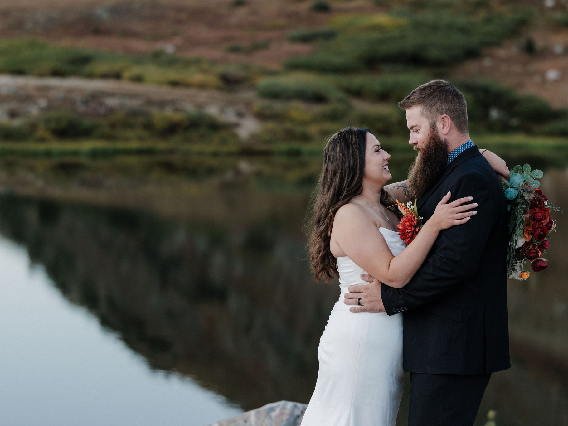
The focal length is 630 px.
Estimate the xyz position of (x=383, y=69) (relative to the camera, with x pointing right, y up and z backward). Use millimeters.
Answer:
(4831, 6935, -30493)

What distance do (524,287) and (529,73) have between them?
26.4 m

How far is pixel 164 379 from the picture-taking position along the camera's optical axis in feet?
15.4

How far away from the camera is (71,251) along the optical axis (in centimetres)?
848

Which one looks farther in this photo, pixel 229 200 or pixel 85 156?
pixel 85 156

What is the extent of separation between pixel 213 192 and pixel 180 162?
5169 millimetres

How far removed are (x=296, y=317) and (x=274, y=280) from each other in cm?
132

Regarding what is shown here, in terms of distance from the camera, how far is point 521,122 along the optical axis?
25995 mm

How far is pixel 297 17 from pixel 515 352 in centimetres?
3401

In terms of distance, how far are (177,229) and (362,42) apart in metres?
25.0

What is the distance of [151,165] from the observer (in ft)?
54.2

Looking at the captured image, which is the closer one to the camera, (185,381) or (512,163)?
(185,381)

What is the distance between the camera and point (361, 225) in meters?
2.39

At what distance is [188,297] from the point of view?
666 centimetres

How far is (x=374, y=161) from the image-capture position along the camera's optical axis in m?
2.49

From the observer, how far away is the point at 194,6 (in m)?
37.5

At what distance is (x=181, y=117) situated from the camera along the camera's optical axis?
21.0m

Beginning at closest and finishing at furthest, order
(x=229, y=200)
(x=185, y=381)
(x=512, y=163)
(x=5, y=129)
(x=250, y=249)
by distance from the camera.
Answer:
(x=185, y=381)
(x=250, y=249)
(x=229, y=200)
(x=512, y=163)
(x=5, y=129)

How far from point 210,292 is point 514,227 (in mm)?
4838

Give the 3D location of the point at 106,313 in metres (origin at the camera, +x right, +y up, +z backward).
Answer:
(-1.76, -0.99, -6.28)

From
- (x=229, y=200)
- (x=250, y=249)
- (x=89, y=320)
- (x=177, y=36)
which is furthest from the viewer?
(x=177, y=36)

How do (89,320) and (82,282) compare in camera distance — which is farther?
(82,282)

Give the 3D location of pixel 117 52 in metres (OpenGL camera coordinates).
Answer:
(-7.95, 7.68, -30.28)
